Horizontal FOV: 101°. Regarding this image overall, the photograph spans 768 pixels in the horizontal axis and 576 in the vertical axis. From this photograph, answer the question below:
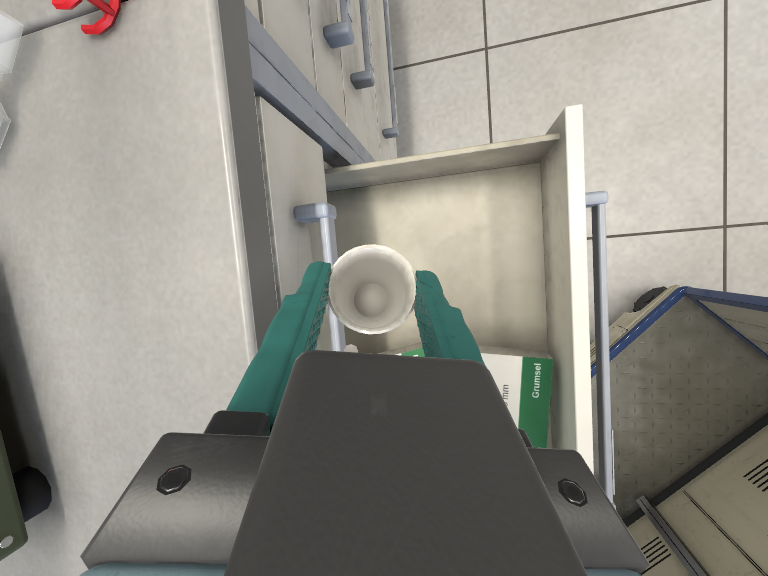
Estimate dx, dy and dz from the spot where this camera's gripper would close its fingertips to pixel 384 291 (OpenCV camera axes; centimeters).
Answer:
(0.6, 0.6, 2.8)

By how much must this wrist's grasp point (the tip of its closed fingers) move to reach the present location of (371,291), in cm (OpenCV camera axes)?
(-0.2, 0.6, 2.8)

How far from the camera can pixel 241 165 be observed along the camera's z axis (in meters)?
0.20

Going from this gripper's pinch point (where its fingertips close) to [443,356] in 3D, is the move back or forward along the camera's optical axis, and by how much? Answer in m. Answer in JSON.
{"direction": "back", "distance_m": 0.065}

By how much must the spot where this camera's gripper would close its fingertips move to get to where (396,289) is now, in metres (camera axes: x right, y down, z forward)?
(0.013, 0.005, 0.016)

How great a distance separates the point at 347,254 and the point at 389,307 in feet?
0.15

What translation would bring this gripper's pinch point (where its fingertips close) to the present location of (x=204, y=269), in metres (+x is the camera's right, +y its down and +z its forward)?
(-0.112, -0.008, 0.040)

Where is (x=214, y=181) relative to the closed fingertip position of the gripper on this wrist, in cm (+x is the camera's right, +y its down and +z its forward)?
(-10.1, -6.3, 3.2)

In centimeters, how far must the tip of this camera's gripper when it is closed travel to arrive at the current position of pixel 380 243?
34.9

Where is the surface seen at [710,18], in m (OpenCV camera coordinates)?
(0.866, -0.715, 0.843)

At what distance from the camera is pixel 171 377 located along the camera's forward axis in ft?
0.73

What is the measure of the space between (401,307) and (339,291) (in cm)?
3.5

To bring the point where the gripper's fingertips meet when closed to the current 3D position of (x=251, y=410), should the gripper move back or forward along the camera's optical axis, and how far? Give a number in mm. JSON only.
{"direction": "back", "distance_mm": 93}

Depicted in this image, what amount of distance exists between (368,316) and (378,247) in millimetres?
49

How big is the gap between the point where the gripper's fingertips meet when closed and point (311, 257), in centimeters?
20.3

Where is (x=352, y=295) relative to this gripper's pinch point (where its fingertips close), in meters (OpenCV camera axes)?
(-0.013, 0.008, 0.024)

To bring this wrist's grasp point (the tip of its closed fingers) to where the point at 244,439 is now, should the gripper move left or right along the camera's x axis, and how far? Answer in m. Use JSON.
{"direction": "left", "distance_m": 0.020}

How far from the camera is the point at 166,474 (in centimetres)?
5.1

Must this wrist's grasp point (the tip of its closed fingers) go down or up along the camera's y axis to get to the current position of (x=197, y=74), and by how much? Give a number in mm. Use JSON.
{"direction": "up", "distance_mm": 128}

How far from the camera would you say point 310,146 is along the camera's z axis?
37.0 centimetres
